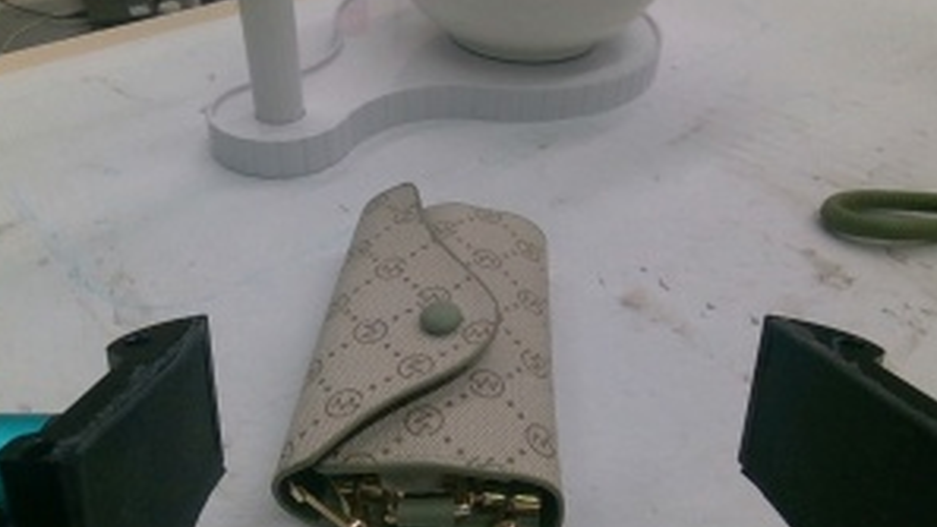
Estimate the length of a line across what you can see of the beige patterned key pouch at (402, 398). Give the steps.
Physical size ≈ 5.9 cm
Opposite edges: (312, 373), (554, 442)
Apparent size = sqrt((554 - 312)^2 + (442 - 373)^2) = 252 px
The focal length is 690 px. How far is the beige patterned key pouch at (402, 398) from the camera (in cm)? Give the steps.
Distance = focal length * physical size / apparent size = 690 * 5.9 / 252 = 16.2 cm
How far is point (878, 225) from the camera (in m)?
0.247
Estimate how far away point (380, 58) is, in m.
0.320
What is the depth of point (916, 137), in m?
0.314
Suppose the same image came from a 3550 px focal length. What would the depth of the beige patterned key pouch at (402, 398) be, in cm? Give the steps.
Distance = focal length * physical size / apparent size = 3550 * 5.9 / 252 = 83.1 cm
